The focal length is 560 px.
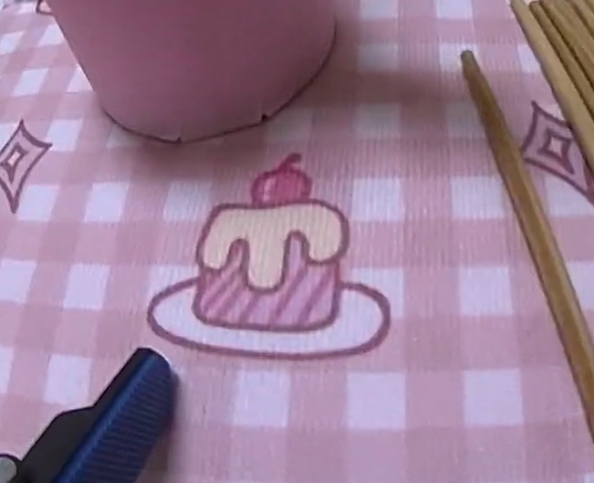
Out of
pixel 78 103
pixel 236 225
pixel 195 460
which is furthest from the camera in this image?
pixel 78 103

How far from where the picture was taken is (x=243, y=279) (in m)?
0.130

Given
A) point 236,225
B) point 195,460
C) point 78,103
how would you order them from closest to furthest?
point 195,460, point 236,225, point 78,103

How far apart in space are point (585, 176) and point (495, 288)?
40 mm

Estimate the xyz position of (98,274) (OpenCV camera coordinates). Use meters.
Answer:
(-0.051, 0.009, 0.137)

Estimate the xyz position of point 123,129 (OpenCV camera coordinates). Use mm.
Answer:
(-52, -32, 159)

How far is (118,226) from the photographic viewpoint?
0.143 m

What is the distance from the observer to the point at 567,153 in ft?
0.434

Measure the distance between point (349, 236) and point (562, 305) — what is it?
5.2 centimetres

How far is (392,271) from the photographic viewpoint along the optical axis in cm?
12.5

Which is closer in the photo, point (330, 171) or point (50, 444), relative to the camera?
point (50, 444)

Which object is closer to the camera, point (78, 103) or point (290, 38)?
point (290, 38)

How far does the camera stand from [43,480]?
77 mm

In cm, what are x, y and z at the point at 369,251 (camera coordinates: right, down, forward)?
(1.7, 0.2, 12.9)

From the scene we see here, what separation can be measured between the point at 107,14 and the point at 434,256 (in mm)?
94

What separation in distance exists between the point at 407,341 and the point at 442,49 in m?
0.089

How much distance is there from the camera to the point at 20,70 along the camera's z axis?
0.599ft

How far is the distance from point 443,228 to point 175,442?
7.8 cm

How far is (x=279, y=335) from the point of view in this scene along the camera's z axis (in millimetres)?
123

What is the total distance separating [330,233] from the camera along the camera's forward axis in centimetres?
13.2

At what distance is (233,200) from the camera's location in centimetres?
14.1

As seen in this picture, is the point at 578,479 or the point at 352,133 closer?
the point at 578,479
